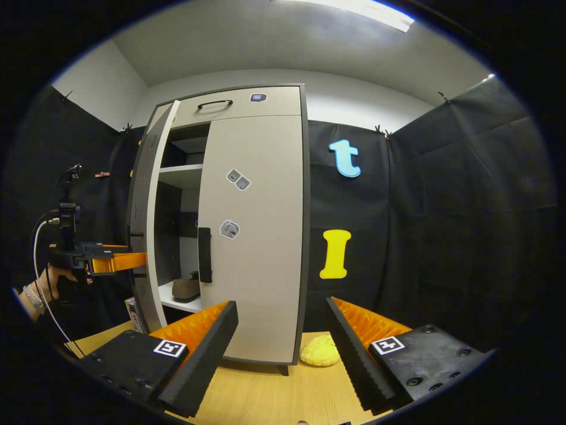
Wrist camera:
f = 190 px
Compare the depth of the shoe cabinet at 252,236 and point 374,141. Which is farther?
point 374,141
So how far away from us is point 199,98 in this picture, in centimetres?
48
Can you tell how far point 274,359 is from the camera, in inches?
15
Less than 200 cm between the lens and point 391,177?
Yes
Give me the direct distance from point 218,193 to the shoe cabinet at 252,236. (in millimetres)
143
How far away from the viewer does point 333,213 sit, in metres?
1.02
